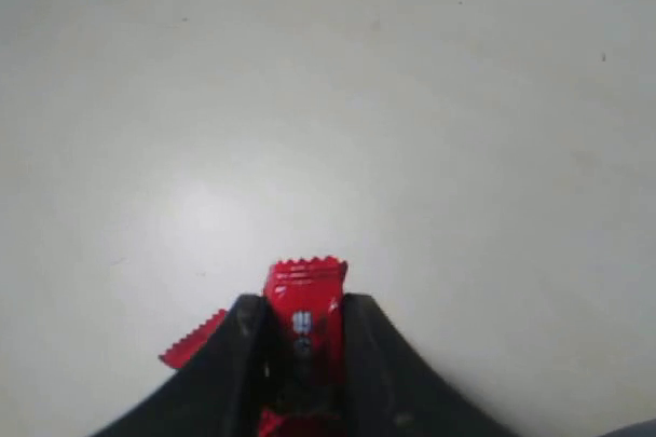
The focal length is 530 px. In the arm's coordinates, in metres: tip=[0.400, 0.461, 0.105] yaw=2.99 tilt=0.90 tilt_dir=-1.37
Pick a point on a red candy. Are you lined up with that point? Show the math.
Red candy: pixel (305, 315)
Spot straight below the gripper: (306, 333)
Offset right in the picture ≈ 0.006 m
Offset up in the picture ≈ 0.001 m
Picture right, in the arm's axes = (cos(yaw), sin(yaw)) = (cos(2.99), sin(2.99)) = (-0.989, 0.151)
Picture up, in the arm's axes = (-sin(yaw), cos(yaw)) = (-0.151, -0.989)
Move = offset right * picture right + offset up * picture up = 0.006 * (-0.989, 0.151) + 0.001 * (-0.151, -0.989) = (-0.006, 0.000) m
Goal = tip + move = (0.400, 0.461) + (-0.006, 0.000) = (0.394, 0.461) m
Distance to move = sqrt((-0.006)^2 + 0.000^2) = 0.006 m
Lined up (within 0.02 m)? 0.006 < 0.02, so yes
